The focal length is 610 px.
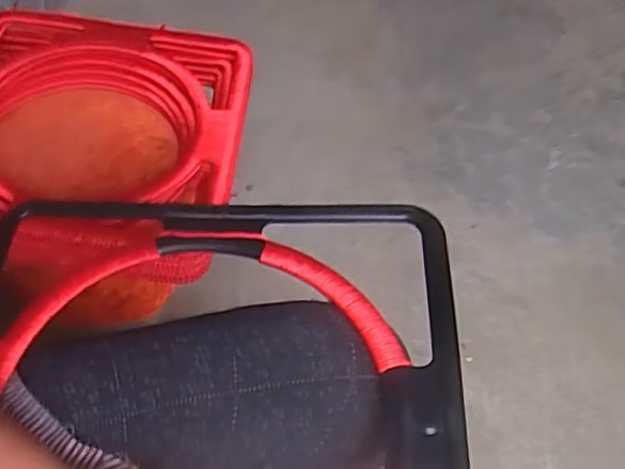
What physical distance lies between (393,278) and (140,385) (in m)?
0.70

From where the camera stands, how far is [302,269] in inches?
16.45

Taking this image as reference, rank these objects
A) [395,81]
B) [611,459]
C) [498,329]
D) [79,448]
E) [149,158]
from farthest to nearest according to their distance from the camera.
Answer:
[395,81], [498,329], [611,459], [149,158], [79,448]

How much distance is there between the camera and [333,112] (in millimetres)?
1275

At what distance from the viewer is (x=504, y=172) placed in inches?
45.91

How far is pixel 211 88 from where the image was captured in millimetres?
814

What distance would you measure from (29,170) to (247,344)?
18.78 inches

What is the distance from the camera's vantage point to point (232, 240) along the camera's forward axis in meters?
0.43

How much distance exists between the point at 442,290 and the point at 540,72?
1077 mm

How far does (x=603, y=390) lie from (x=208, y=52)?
2.309 ft

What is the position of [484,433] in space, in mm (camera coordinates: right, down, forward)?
(227, 271, 847)

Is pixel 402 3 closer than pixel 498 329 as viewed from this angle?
No

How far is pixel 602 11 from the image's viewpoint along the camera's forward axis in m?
1.55

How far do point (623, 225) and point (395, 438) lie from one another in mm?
899

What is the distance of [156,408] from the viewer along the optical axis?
1.130 feet

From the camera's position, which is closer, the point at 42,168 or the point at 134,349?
the point at 134,349

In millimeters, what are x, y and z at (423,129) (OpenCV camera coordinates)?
(199, -191, 1233)

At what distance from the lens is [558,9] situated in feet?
4.94

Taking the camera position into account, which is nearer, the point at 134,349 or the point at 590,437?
the point at 134,349

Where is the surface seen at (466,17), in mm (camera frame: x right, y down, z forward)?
(321, -462, 1466)

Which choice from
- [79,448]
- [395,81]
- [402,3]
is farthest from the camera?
[402,3]

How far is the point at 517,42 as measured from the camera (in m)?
1.42

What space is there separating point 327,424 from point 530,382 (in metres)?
0.62
